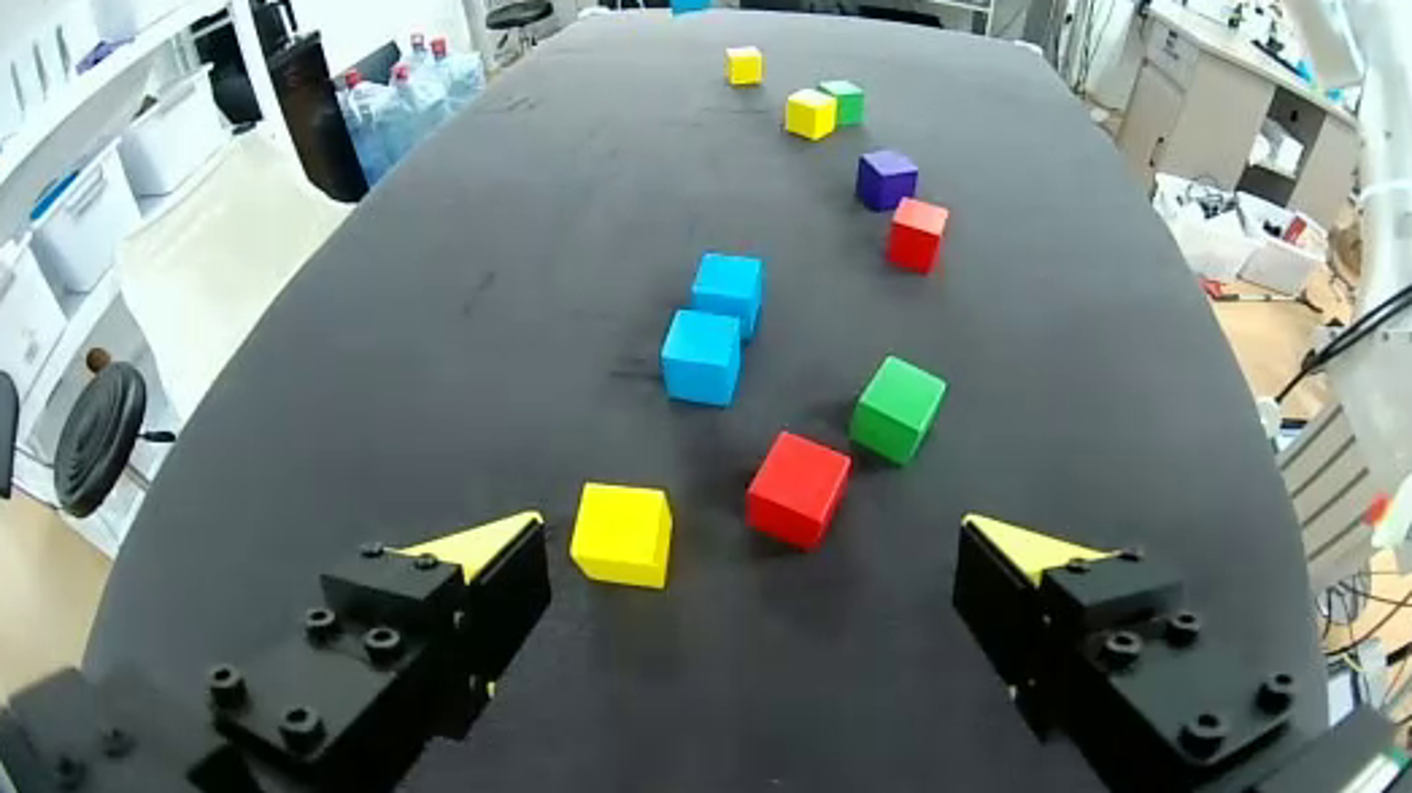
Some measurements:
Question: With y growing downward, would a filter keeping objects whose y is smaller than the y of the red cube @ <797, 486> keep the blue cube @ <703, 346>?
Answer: yes

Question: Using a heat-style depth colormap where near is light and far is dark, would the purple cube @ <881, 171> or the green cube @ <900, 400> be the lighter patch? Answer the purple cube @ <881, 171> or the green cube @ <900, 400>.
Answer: the green cube

